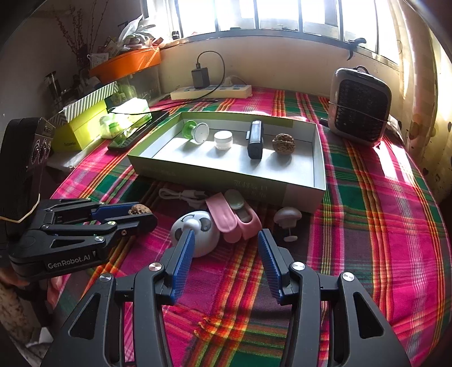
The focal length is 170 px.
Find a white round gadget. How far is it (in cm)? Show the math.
Location: (200, 221)
Opposite edges: (183, 215), (204, 254)
Span in the image = √((204 - 183)² + (254 - 215)²) = 44 px
True span ≈ 3.8 cm
Distance from the camera = focal length × true span / span in the image = 170 × 3.8 / 44 = 14.7 cm
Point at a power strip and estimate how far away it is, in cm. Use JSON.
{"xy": [237, 91], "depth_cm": 41.3}
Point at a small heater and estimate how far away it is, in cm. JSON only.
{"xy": [360, 98], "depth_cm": 18.7}
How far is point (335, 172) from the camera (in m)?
0.20
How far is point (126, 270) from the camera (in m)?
0.13
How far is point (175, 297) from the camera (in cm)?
6.5
